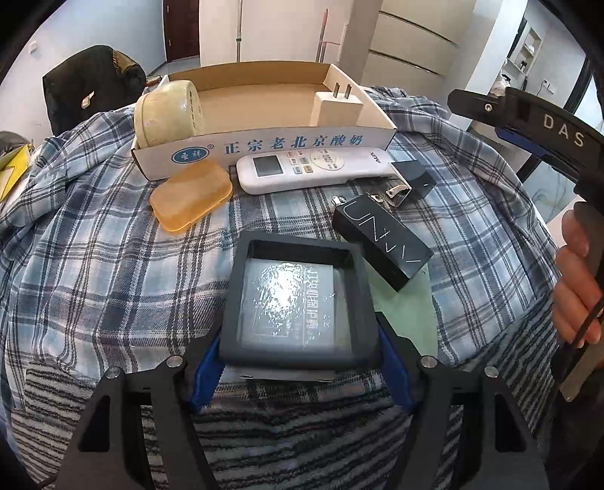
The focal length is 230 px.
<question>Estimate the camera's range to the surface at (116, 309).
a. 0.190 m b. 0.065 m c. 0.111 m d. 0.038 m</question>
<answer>c. 0.111 m</answer>
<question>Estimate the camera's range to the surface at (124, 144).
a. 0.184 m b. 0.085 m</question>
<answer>a. 0.184 m</answer>
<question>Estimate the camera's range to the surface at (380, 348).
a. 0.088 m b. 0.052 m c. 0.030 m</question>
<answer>a. 0.088 m</answer>
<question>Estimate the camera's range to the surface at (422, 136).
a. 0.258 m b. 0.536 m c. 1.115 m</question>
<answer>a. 0.258 m</answer>
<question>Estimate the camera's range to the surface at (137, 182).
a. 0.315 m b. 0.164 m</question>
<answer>b. 0.164 m</answer>
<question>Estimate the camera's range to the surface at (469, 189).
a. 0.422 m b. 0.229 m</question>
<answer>b. 0.229 m</answer>
